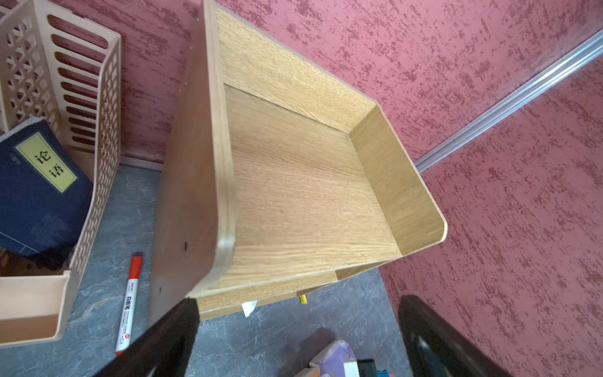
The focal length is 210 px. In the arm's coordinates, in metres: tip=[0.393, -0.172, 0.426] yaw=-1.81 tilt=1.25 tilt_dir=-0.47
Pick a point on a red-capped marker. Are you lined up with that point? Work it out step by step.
Red-capped marker: pixel (128, 300)
Spot straight below the gripper: (226, 334)
Error right in the image ≈ -0.081 m
Error up in the image ≈ 0.073 m
Image right, in the arm's axes = (cos(yaw), sin(yaw)) = (cos(-1.81), sin(-1.81)) = (-0.237, -0.972)
Image up, in the arm's axes = (-sin(yaw), cos(yaw)) = (0.972, -0.237)
Move = error right × image right + error up × image up = -0.081 × (-0.237, -0.972) + 0.073 × (0.972, -0.237) = (0.090, 0.061) m
Goal = tip + move = (0.393, -0.172) + (0.090, 0.061) = (0.483, -0.111) m
Length of the move = √(0.090² + 0.061²) = 0.109 m
Lined up (within 0.02 m)? 0.109 ≥ 0.02, so no
